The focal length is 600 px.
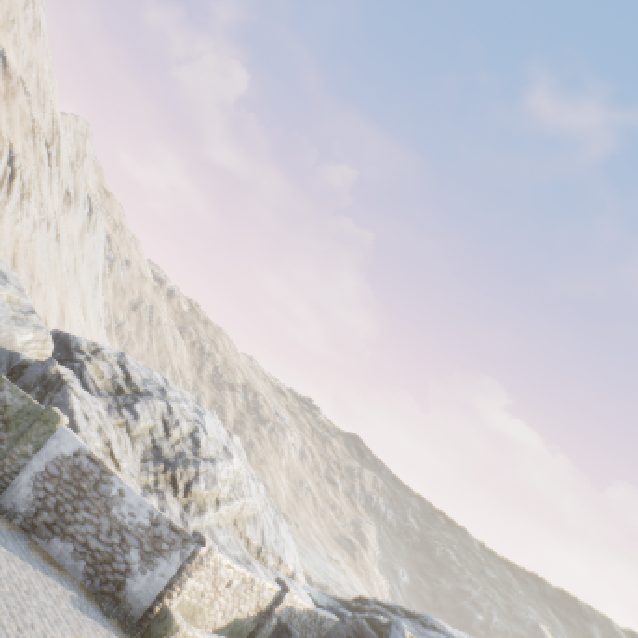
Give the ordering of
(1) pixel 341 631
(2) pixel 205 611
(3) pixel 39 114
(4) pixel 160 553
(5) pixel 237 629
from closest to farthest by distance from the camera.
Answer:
(4) pixel 160 553, (2) pixel 205 611, (5) pixel 237 629, (1) pixel 341 631, (3) pixel 39 114

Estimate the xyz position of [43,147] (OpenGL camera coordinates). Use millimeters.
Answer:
(-29714, 18294, -60240)

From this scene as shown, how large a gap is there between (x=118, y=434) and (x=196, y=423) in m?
7.13

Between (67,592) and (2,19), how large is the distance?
6988 centimetres

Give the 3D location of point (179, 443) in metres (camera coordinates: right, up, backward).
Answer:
(-6.58, -5.75, -26.67)

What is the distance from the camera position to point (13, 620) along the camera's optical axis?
38.7 ft

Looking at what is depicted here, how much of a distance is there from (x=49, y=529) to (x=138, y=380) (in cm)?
1256

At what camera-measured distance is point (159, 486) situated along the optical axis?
23422mm

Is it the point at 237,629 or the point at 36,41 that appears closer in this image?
the point at 237,629

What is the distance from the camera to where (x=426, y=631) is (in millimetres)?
30274

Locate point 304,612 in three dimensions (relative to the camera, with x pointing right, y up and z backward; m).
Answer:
(-0.78, -11.76, -23.79)

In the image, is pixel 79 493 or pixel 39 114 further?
pixel 39 114

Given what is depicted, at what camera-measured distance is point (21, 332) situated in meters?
21.8

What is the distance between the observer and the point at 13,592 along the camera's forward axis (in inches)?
506

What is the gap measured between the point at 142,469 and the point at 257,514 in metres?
9.56

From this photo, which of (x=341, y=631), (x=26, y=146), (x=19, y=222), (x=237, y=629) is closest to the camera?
(x=237, y=629)

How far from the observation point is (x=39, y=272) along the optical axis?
167 ft

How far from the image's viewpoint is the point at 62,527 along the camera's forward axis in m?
16.7

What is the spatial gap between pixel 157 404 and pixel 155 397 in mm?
1262

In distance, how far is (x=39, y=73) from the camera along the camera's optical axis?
2868 inches

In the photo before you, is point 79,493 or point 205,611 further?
point 205,611

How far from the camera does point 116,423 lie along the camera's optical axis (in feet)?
78.3

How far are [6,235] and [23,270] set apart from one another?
3.28 meters
